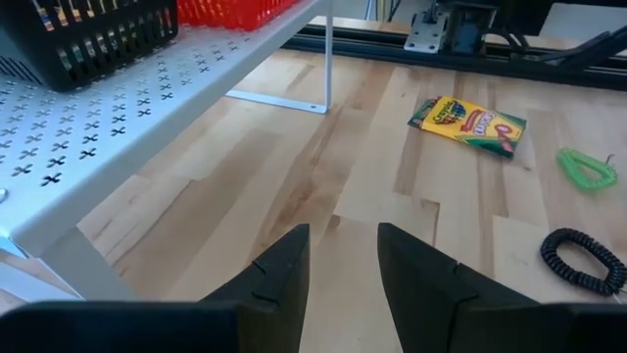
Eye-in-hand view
- Quick one: left or right to line the gripper up with the yellow-and-green crayon box at (x=484, y=127)?
- Right.
- in this photo, which way does the red basket at (x=203, y=16) have to slide to end up at the yellow-and-green crayon box at (x=484, y=127): right or left?
- Right.
- So if the arm pushes the gripper 10 cm forward, do the fingertips end up past the yellow-and-green crayon box at (x=484, y=127) or not? Answer yes or no.
- No.
